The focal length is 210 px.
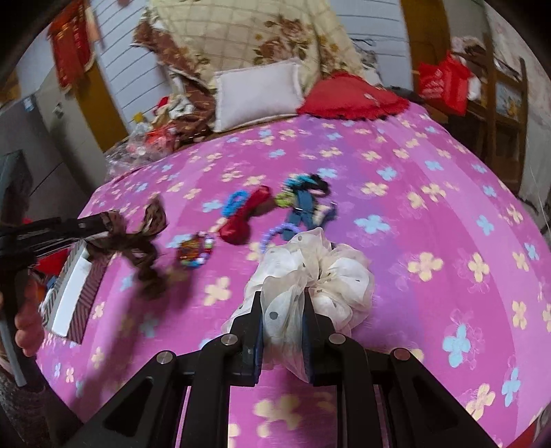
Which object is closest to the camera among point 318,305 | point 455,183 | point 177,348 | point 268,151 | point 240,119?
point 318,305

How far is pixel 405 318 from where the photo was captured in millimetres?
177

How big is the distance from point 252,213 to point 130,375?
31.2 cm

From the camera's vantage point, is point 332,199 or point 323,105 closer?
point 332,199

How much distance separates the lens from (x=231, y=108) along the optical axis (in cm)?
80.3

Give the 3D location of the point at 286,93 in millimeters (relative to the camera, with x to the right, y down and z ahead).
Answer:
(37, -658, 755)

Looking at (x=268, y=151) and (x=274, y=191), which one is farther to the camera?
(x=268, y=151)

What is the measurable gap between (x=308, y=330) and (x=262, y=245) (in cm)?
21.3

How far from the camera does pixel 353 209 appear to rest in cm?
29.3

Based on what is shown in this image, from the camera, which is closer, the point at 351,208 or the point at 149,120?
the point at 351,208

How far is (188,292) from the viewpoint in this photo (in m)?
0.26

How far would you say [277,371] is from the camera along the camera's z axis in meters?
0.18

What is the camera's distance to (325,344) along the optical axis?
72 mm

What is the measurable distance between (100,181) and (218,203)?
69.19 inches

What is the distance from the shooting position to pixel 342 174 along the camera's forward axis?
14.09 inches

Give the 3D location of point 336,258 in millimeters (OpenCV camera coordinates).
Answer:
(40, 10, 142)

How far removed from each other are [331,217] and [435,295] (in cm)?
17.4

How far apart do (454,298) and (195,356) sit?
24.9 centimetres

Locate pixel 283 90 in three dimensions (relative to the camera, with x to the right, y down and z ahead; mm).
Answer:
(28, -673, 755)

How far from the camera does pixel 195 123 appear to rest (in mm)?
806

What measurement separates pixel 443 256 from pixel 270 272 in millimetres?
221

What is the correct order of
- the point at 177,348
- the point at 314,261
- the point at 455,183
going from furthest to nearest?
the point at 455,183
the point at 177,348
the point at 314,261

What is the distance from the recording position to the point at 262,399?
0.16 metres
